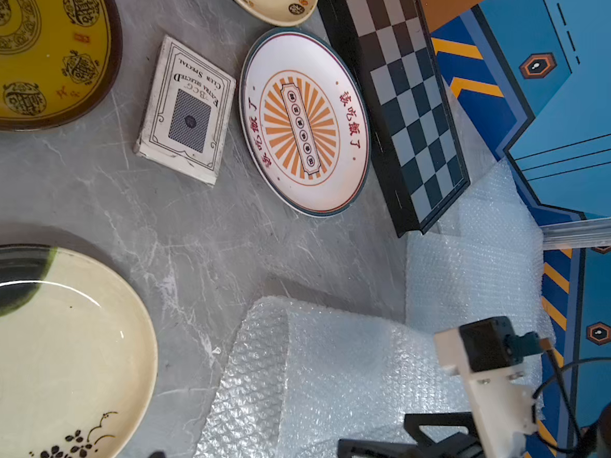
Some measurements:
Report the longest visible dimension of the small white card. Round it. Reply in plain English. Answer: About 4 inches, I think.
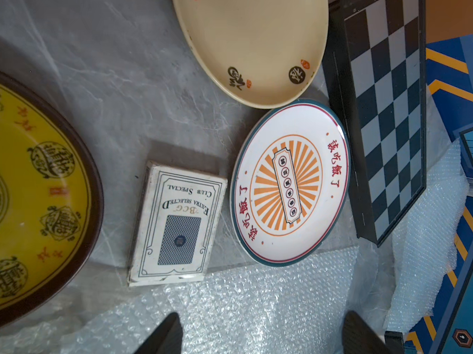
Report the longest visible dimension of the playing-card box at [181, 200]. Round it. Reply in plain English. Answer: About 4 inches, I think.
